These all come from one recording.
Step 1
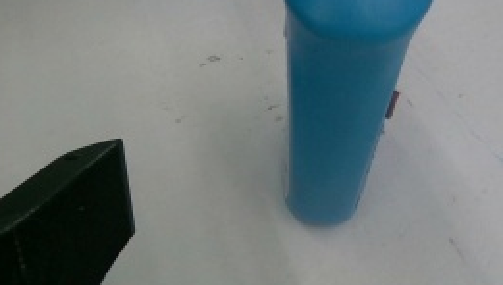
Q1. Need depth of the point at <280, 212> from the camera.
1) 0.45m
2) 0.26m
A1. 2) 0.26m

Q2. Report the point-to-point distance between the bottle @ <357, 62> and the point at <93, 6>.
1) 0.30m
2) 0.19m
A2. 1) 0.30m

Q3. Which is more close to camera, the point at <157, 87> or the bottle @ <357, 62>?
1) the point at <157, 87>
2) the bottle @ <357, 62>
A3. 2) the bottle @ <357, 62>

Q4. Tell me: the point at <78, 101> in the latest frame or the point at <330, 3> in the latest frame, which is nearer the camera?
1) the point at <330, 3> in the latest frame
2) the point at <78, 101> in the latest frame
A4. 1) the point at <330, 3> in the latest frame

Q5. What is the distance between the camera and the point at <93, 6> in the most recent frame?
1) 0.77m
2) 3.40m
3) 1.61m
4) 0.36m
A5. 4) 0.36m

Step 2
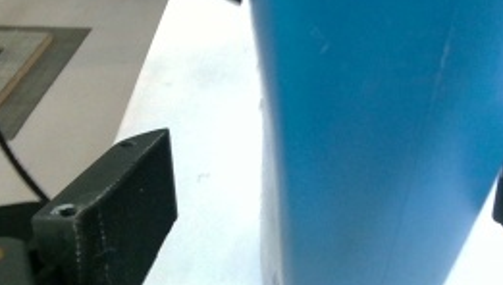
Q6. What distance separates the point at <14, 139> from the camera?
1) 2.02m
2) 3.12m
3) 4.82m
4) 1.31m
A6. 4) 1.31m

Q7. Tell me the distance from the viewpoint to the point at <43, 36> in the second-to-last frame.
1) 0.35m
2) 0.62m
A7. 1) 0.35m

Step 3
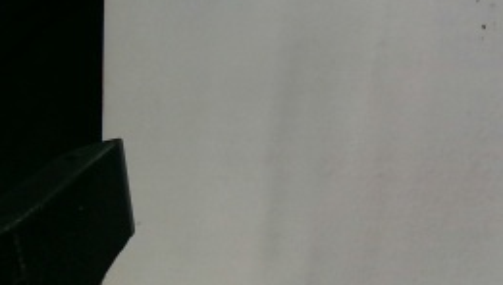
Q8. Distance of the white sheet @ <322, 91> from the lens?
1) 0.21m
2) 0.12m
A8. 1) 0.21m

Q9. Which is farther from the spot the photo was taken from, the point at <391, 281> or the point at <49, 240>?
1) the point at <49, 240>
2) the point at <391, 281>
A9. 2) the point at <391, 281>

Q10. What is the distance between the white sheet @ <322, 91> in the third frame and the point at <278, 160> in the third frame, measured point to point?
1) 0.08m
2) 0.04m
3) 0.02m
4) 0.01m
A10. 2) 0.04m

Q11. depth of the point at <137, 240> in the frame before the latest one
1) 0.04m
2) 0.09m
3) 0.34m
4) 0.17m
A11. 2) 0.09m

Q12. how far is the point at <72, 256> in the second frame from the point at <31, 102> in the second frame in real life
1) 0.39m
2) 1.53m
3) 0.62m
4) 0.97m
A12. 2) 1.53m

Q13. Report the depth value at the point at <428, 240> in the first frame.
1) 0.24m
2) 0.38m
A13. 1) 0.24m

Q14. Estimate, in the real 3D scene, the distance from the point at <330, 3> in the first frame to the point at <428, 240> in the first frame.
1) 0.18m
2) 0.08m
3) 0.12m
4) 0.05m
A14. 1) 0.18m

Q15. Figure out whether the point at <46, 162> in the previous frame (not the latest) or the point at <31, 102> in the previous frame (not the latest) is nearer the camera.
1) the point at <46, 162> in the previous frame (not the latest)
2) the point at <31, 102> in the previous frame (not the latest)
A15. 1) the point at <46, 162> in the previous frame (not the latest)

